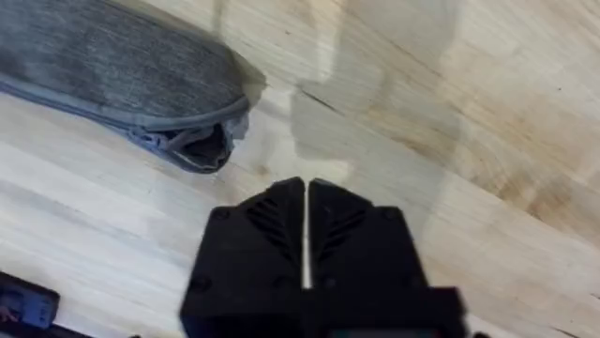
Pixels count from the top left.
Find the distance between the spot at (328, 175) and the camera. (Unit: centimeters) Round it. 31
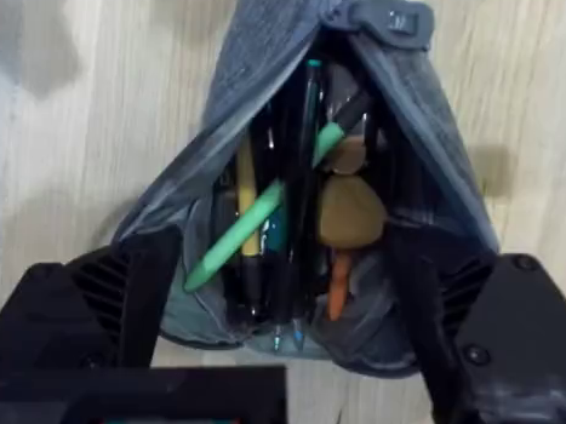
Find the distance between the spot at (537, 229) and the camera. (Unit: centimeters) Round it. 26
